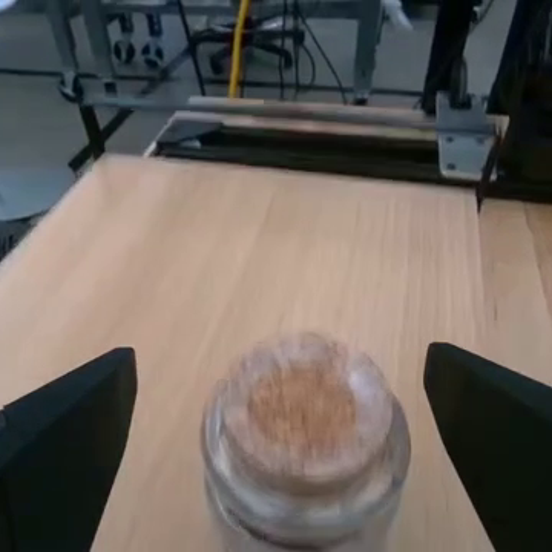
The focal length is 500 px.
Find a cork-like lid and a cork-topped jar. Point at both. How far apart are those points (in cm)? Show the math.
Cork-like lid: at (305, 404), depth ~ 8.5 cm
Cork-topped jar: at (305, 436), depth ~ 8.1 cm
Offset across the image ~ 0.4 cm
Depth offset = 8.5 - 8.1 = 0.4 cm
Total distance = sqrt(offset across the image**2 + depth offset**2) = sqrt(0.4**2 + 0.4**2) = 0.6 cm
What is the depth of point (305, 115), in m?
0.606
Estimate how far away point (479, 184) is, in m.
0.468
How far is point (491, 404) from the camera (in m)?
0.083
